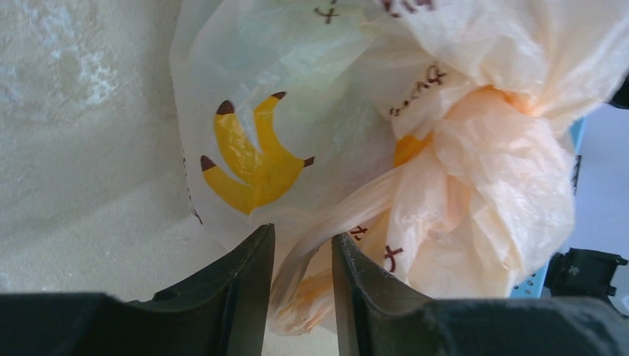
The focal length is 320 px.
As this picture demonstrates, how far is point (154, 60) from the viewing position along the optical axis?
16.2 cm

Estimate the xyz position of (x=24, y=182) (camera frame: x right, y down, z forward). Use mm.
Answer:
(-133, 1, 142)

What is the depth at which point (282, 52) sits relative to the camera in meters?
0.126

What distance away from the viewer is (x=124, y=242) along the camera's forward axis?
0.175 m

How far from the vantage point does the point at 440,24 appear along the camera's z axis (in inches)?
4.25

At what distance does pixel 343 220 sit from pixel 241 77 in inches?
2.82

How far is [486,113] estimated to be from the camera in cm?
12.2

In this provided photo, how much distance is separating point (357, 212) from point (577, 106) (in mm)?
92

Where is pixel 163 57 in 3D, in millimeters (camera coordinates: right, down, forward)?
(-81, -64, 164)

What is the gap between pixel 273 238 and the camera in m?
0.136

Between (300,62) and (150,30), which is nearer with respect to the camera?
(300,62)

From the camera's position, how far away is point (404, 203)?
126 mm

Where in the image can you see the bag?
(334, 218)

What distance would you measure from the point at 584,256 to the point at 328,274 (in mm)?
524

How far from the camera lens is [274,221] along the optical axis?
0.151 meters

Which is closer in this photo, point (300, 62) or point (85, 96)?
point (300, 62)

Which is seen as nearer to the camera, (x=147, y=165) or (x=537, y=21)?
(x=537, y=21)

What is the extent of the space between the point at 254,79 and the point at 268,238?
6.4 centimetres
